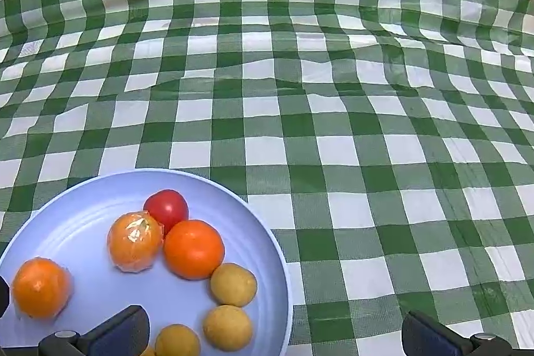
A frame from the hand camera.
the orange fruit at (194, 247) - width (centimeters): 3.7
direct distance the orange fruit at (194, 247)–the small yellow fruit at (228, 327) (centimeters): 5.3
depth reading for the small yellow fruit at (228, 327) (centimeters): 20.9
